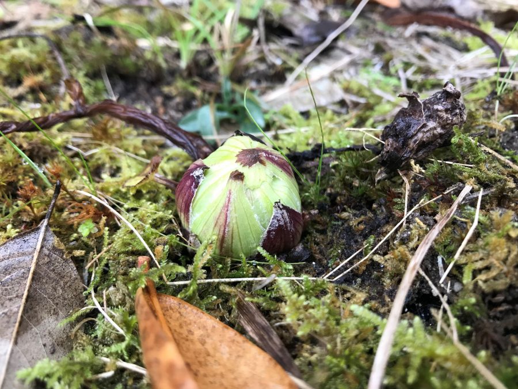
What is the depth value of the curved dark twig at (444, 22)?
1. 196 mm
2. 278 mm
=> 1
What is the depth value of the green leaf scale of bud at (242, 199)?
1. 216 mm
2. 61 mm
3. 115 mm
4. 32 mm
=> 3
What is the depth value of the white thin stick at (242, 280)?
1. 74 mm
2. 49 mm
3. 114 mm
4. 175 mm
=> 3
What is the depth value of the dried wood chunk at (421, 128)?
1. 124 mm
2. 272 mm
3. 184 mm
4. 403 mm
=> 1
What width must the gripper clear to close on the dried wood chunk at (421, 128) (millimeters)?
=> 18 mm
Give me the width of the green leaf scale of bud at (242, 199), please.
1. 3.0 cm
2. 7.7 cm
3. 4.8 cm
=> 1
